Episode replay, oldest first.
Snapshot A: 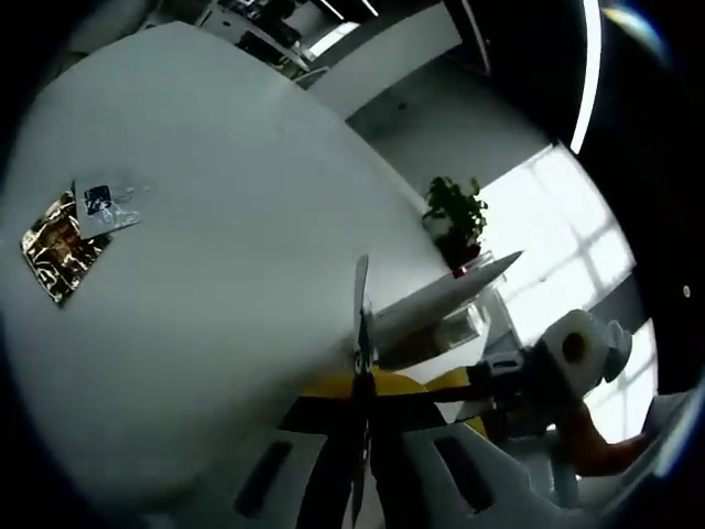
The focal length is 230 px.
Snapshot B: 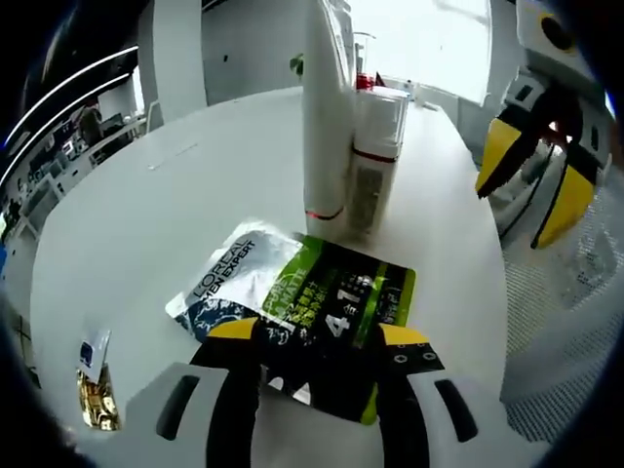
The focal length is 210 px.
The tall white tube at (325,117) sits 10 cm from the camera.
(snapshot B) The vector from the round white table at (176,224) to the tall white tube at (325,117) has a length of 19 cm.
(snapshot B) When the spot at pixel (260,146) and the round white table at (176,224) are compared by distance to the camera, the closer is the round white table at (176,224).
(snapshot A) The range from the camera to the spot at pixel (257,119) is 32 cm.
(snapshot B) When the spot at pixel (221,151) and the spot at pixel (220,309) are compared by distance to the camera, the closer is the spot at pixel (220,309).
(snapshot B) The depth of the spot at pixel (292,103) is 66 cm.
